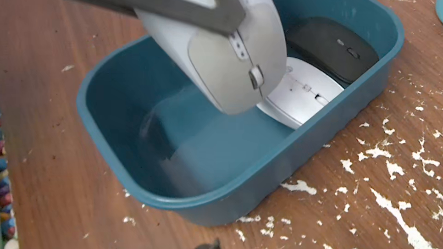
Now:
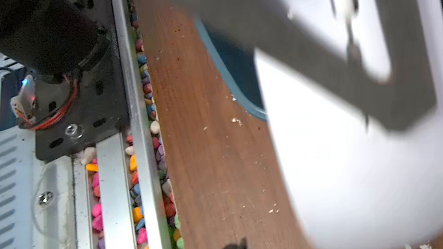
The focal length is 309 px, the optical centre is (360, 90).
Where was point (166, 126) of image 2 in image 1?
[29, 243]
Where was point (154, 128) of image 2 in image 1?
out of view
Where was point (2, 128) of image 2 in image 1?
out of view
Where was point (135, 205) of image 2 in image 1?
out of view
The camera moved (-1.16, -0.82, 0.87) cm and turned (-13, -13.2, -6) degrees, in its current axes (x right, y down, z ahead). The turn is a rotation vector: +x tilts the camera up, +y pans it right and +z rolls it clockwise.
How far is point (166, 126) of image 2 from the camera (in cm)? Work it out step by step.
In image 1: (29, 243)
Lens distortion: small, but non-square pixels can throw off triangulation
Depth ≈ 26.5 cm
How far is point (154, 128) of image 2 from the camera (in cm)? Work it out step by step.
In image 1: out of view, so can't triangulate
Depth ≈ 27.2 cm
